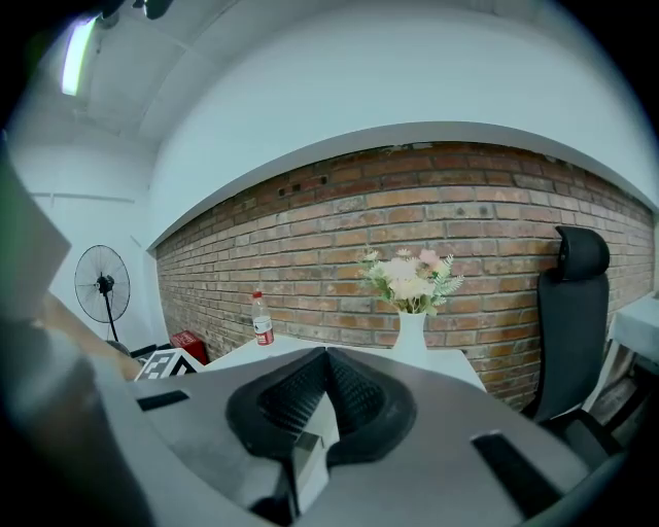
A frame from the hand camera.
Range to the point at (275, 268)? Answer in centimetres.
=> 63 cm
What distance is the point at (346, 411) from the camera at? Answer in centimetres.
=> 8 cm
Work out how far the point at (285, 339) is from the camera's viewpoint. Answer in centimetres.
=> 60 cm
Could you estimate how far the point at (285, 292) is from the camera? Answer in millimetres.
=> 614 mm
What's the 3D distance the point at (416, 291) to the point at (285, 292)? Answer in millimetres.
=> 493 mm
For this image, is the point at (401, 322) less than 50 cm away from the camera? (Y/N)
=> Y
